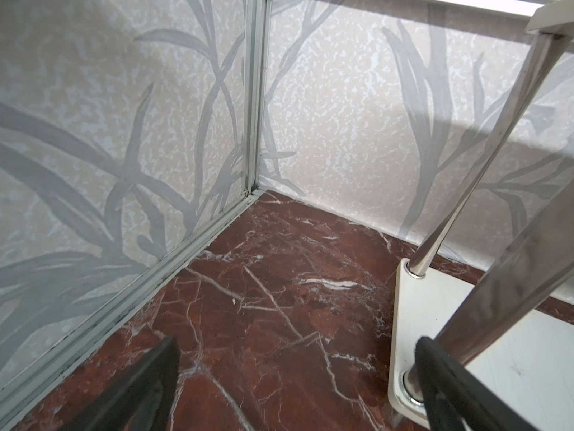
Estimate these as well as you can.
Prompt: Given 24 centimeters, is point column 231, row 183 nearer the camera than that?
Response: nope

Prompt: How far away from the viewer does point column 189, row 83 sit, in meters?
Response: Roughly 0.385 meters.

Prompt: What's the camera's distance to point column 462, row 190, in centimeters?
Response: Estimated at 27.5 centimeters.

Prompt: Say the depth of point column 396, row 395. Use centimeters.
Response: About 21.9 centimeters.

